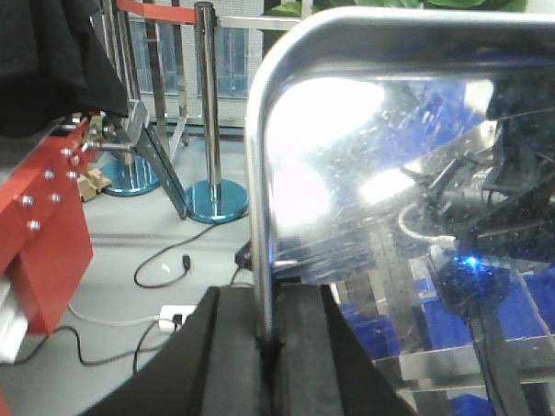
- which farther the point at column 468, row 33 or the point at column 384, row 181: the point at column 384, row 181
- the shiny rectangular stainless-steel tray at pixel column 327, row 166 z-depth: 15.0 cm
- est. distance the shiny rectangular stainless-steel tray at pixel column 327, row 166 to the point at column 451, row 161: 4.6 cm
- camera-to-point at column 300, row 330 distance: 9.4 cm
